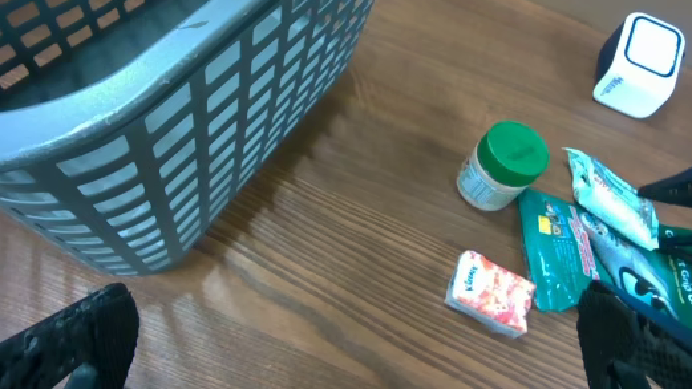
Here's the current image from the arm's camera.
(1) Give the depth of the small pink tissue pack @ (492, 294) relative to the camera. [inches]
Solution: 15.4 inches
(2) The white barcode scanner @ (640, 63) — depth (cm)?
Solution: 57.9 centimetres
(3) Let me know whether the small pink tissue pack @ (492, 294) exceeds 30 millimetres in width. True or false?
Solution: true
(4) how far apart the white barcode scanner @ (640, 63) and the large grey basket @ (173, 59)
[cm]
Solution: 62.6 centimetres
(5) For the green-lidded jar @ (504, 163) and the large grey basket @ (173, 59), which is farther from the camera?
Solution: the green-lidded jar
